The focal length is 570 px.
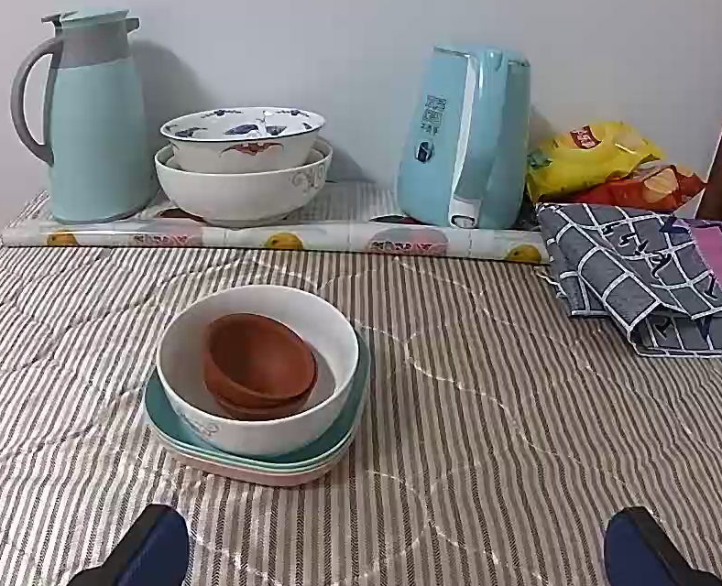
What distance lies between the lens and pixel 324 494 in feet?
1.10

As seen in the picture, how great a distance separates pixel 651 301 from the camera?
43.8cm

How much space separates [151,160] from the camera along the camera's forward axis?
2.106ft

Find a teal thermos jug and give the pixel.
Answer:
(93, 116)

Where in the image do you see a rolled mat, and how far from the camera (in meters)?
(268, 242), 0.560 meters

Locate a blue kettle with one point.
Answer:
[471, 135]

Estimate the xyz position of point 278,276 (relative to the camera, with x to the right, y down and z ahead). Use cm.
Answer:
(-7.8, -1.7, 53.3)

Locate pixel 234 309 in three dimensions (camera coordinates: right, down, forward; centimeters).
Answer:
(-8.5, 1.0, 37.3)

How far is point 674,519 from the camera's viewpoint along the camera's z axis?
32.1cm

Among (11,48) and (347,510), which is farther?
(11,48)

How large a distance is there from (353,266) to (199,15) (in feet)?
1.23

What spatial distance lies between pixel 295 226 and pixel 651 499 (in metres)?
0.42

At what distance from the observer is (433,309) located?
504mm

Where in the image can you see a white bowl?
(261,436)

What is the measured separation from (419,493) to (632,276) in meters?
0.28

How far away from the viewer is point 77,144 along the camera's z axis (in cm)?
54.8

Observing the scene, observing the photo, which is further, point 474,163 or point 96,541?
point 474,163

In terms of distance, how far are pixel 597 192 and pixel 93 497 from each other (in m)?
0.61

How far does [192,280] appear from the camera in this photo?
0.52 metres

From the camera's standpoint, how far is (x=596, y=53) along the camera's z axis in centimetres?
65.1

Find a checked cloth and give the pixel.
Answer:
(663, 281)

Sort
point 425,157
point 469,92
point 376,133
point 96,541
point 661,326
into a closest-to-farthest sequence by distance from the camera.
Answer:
1. point 96,541
2. point 661,326
3. point 469,92
4. point 425,157
5. point 376,133
